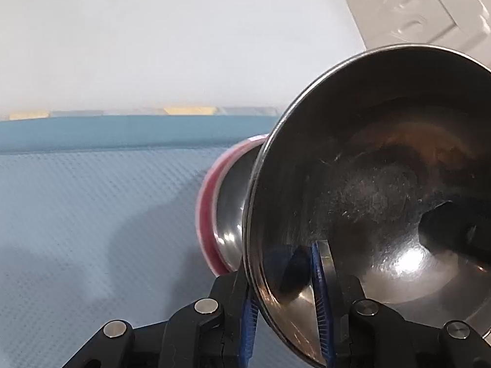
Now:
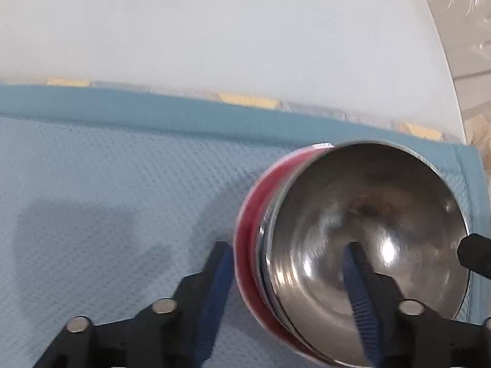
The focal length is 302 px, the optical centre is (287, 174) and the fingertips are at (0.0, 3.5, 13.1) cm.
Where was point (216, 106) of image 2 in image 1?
[163, 119]
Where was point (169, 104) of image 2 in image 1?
[123, 124]
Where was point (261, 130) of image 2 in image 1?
[205, 134]
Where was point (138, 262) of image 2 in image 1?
[114, 275]
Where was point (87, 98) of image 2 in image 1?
[47, 127]
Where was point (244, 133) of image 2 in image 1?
[190, 138]
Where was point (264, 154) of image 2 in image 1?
[210, 154]
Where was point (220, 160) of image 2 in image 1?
[173, 165]
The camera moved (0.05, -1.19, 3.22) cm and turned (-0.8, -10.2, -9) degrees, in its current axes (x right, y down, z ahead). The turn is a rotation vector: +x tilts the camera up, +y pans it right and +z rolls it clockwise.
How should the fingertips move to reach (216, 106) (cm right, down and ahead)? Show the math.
Same point in image 1: (163, 119)
Lens distortion: too large to triangulate
Estimated depth: about 22.1 cm
Right of the camera: about -5.4 cm
Down from the camera: about -5.2 cm
Offset = (right, down, depth) - fingertips = (-5.4, -5.2, 22.1) - (0.0, 3.5, 13.1) = (-5.4, -8.7, 9.0) cm
If I closed now, would that point be between the fingertips? no
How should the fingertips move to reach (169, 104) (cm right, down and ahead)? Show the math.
Same point in image 1: (123, 124)
Lens distortion: too large to triangulate
Estimated depth: about 21.3 cm
Right of the camera: about -9.0 cm
Down from the camera: about -5.3 cm
Offset = (right, down, depth) - fingertips = (-9.0, -5.3, 21.3) - (0.0, 3.5, 13.1) = (-9.0, -8.8, 8.2) cm
If I closed now, would that point be between the fingertips? no
